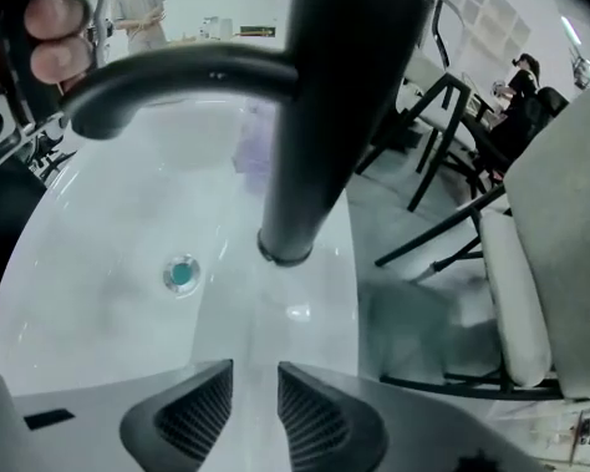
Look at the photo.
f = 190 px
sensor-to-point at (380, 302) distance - 27.6 in
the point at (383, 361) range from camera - 23.2 in
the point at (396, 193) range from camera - 41.2 in
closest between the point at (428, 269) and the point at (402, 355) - the point at (402, 355)
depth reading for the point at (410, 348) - 25.0 in
